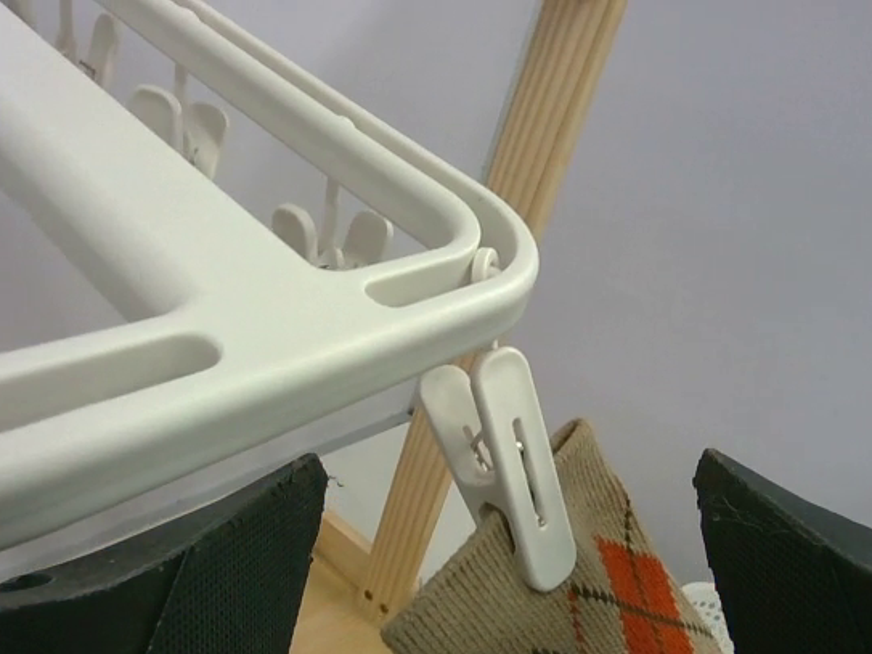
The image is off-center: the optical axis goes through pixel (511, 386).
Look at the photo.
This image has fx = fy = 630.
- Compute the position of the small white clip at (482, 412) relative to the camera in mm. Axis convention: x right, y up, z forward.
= (-6, -6, 141)
